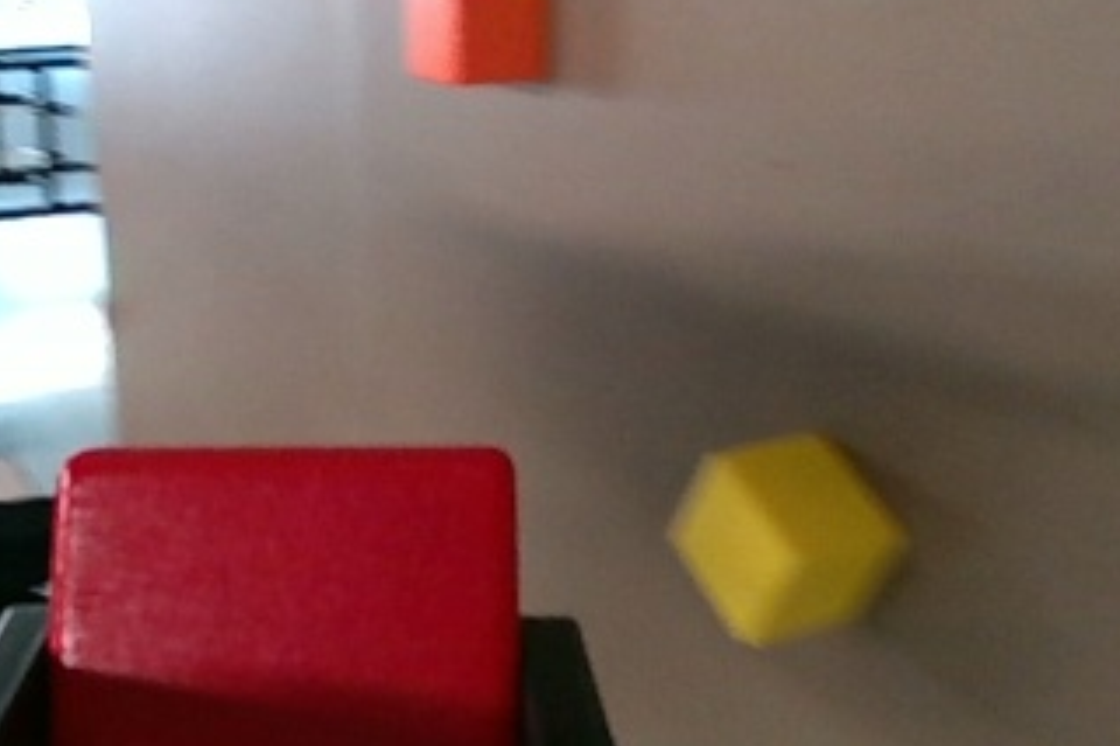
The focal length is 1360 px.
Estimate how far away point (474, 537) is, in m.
0.144
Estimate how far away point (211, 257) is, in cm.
119.0
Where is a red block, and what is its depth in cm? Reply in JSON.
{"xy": [281, 688], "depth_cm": 14.1}
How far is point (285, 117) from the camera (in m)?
0.988
